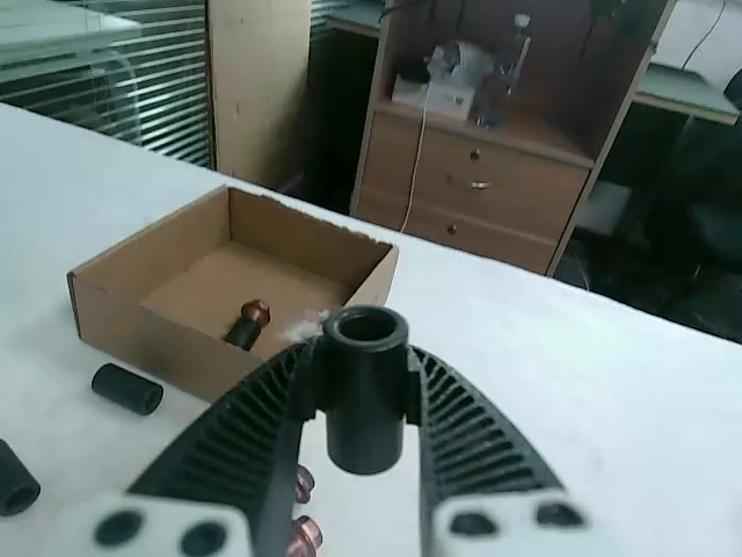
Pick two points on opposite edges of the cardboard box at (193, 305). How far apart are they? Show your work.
True span ≈ 18.0 cm
Opposite edges: (111, 353), (334, 225)
Span in pixels = √((334 - 111)² + (353 - 225)²) = 257 px
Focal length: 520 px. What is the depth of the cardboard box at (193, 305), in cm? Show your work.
Distance = focal length × true span / span in pixels = 520 × 18.0 / 257 = 36.4 cm
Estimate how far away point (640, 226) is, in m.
2.099
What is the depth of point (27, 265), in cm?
37.7
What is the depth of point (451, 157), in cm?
165.4
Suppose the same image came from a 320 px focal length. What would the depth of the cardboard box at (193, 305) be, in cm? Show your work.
Distance = focal length × true span / span in pixels = 320 × 18.0 / 257 = 22.4 cm
